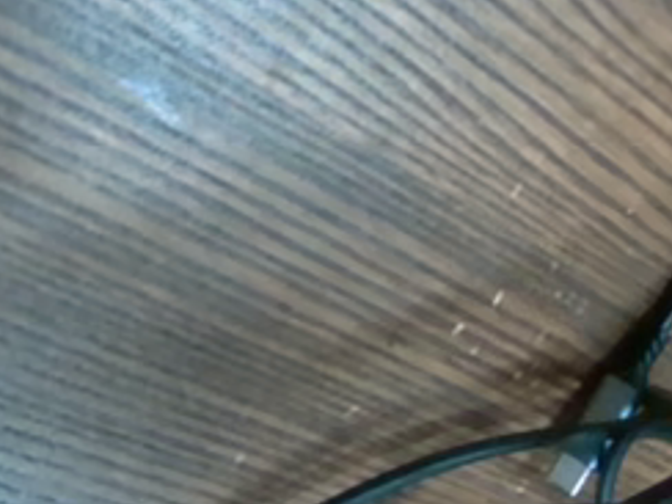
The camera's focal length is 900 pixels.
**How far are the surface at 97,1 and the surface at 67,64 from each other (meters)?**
Straight line: 0.011m.

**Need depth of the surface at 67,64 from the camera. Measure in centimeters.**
The depth is 14.6cm.

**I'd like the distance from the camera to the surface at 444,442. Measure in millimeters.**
Maybe 192mm.

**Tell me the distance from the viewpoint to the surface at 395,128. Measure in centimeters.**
Roughly 16.8cm from the viewpoint.

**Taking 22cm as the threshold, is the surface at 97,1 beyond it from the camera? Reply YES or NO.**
NO

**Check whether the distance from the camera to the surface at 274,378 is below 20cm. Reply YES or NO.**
YES

